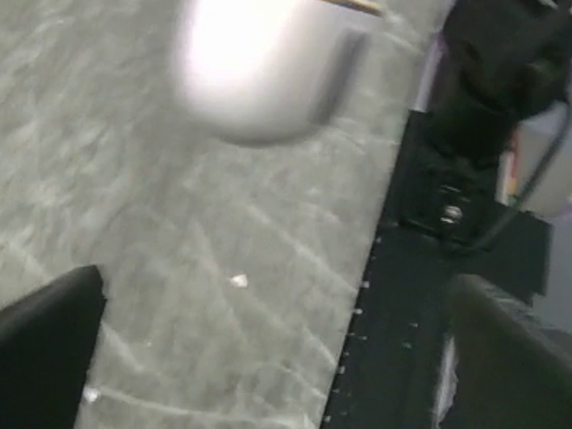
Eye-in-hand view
How far is the white cup at (264, 44) from me, looking through this camera? Report lengths in centimeters. Format: JSON
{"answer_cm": 9.6}

How far is the surface at (26, 278) from me, looking through this camera? Report lengths in centimeters. Format: JSON
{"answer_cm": 37.5}

How far is the surface at (34, 325) from me, looking through this camera? Report lengths in centimeters. Format: JSON
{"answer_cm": 11.4}

How far is the surface at (72, 223) from me, looking through this camera? Report lengths in centimeters. Format: JSON
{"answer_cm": 40.2}

How far is the surface at (212, 358) from me, looking through this camera? Report lengths in centimeters. Format: JSON
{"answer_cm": 36.7}

How far is the surface at (12, 213) from me, looking through this camera? Report lengths in centimeters. Format: JSON
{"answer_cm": 39.8}

What depth does the camera see the surface at (532, 254) at? Report lengths in centimeters. Format: JSON
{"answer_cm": 44.9}

Can you tell how far the surface at (532, 36) is from the camera? Report lengths in centimeters. Format: JSON
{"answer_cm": 36.8}

